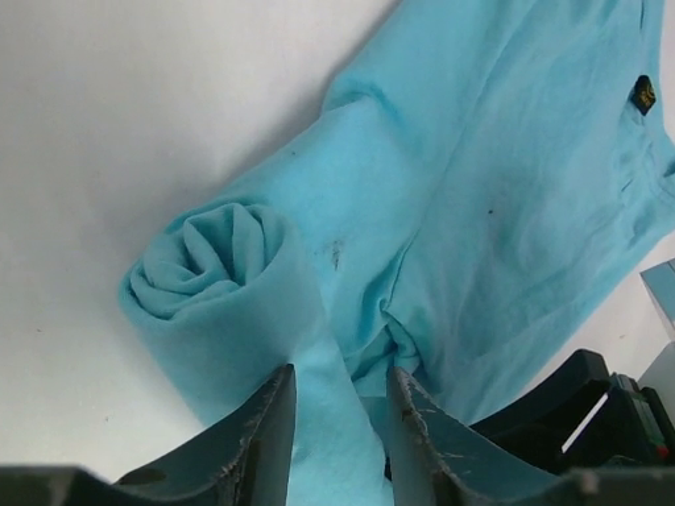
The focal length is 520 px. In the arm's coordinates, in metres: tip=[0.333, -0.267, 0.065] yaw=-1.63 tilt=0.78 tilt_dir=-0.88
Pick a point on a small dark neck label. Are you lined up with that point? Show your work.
Small dark neck label: pixel (642, 94)
Going straight down, the gripper lands at: (304, 351)
Gap right in the image ~ 0.243 m
Gap up in the image ~ 0.076 m
Image right, in the arm's axes = (cos(yaw), sin(yaw)) = (cos(-1.63), sin(-1.63)) = (-0.059, -0.998)
Image up, in the arm's axes = (-sin(yaw), cos(yaw)) = (0.998, -0.059)
Move = gap right * image right + gap up * image up = 0.243 * (-0.059, -0.998) + 0.076 * (0.998, -0.059) = (0.062, -0.247) m
Target = tip + move = (0.333, -0.267) + (0.062, -0.247) = (0.395, -0.514) m
Distance to move = sqrt(0.062**2 + (-0.247)**2) = 0.255 m
Lined up (within 0.02 m)? 0.255 >= 0.02, so no
